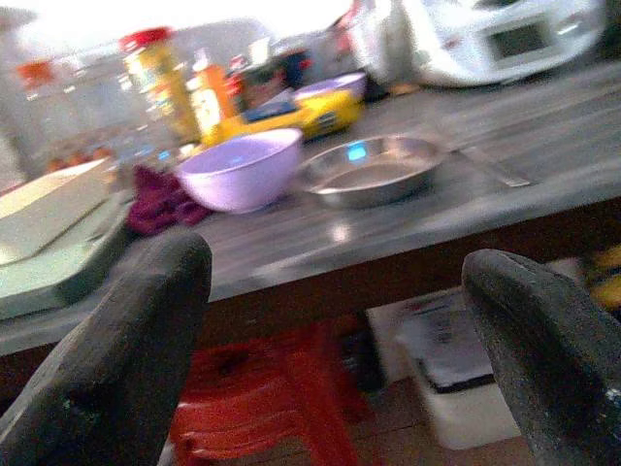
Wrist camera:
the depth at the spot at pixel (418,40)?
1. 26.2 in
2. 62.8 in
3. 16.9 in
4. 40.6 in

1

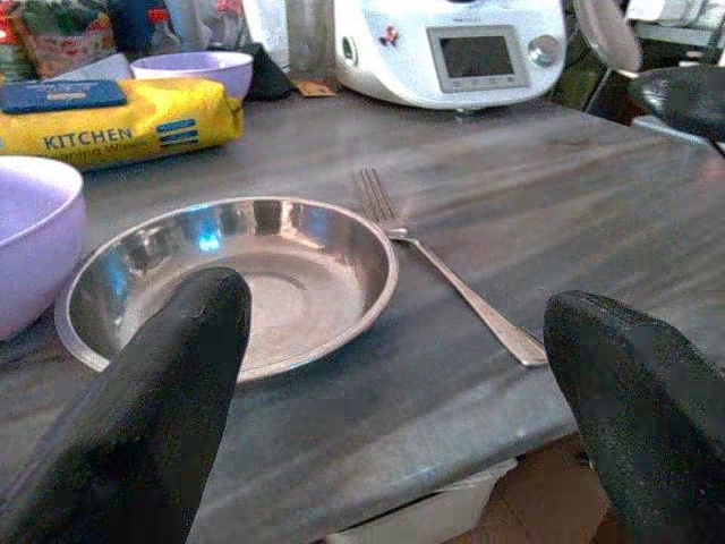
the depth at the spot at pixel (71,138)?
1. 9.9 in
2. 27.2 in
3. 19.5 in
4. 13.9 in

4

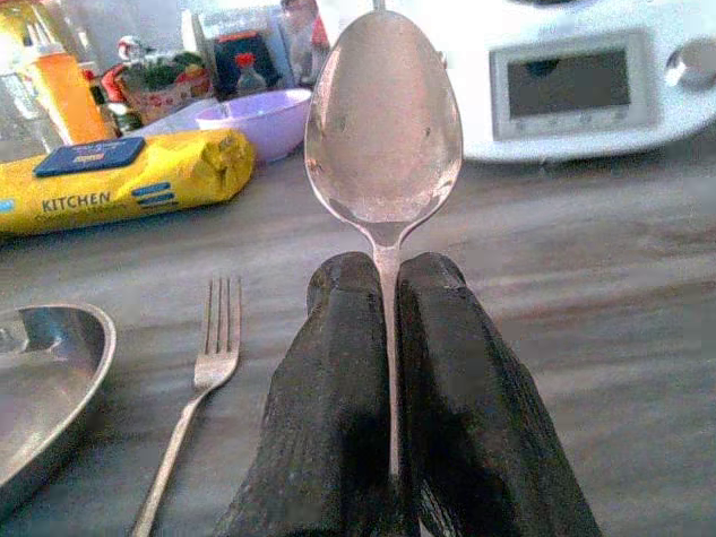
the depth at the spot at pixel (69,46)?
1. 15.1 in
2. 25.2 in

2

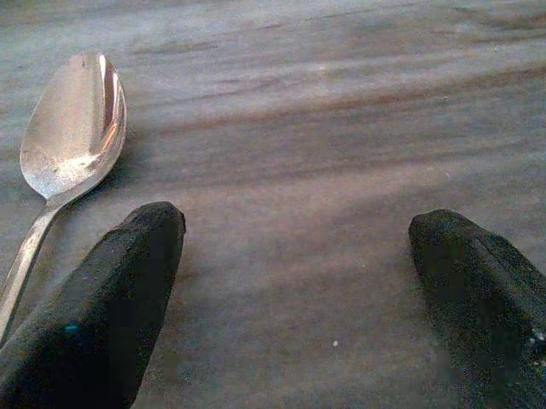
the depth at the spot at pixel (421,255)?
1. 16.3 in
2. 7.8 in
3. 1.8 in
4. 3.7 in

4

